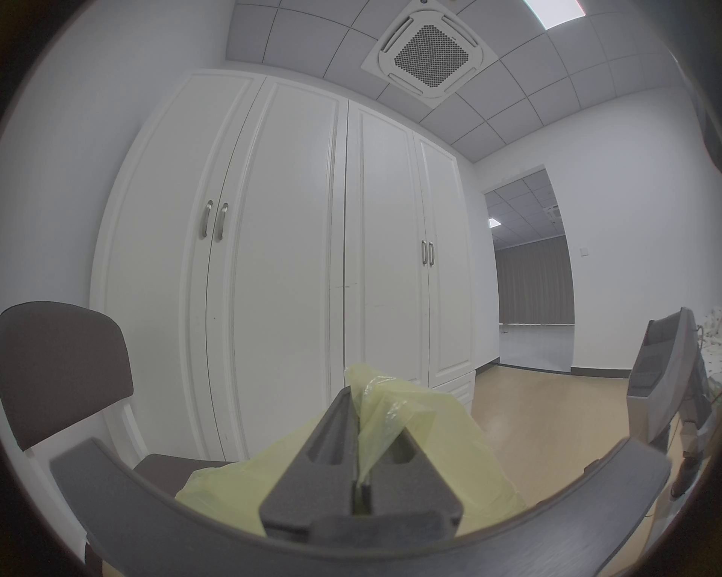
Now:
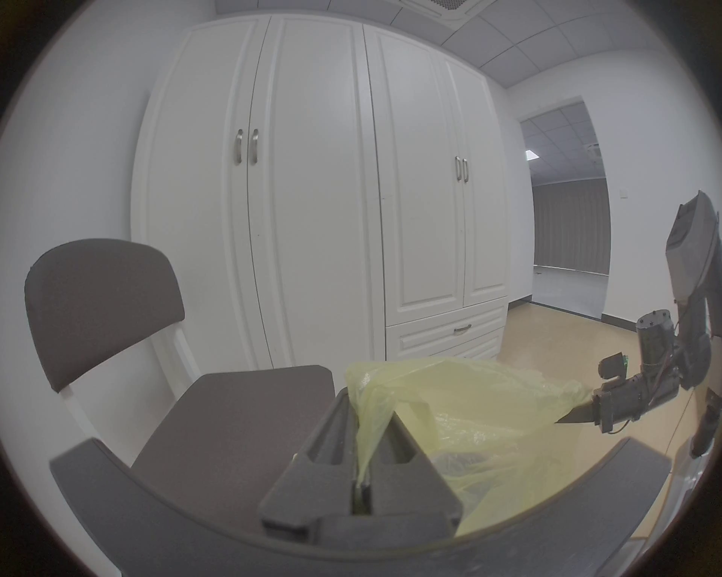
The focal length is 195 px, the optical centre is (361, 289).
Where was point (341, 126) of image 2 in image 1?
[311, 208]
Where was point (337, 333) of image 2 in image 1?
[292, 423]
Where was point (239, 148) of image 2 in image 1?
[206, 221]
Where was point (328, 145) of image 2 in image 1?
[296, 228]
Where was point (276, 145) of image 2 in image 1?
[243, 222]
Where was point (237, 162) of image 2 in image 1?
[202, 236]
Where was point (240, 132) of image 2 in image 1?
[210, 203]
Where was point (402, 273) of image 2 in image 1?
[364, 361]
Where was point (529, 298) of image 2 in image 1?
[497, 360]
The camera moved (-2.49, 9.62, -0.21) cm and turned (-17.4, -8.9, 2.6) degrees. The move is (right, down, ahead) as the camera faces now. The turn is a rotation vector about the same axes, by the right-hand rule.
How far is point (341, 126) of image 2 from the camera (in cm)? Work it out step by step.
Same point in image 1: (311, 208)
Lens distortion: too large to triangulate
Depth by eye ≈ 50.6 cm
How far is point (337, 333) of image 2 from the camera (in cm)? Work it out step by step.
Same point in image 1: (292, 423)
Lens distortion: too large to triangulate
Depth by eye ≈ 63.0 cm
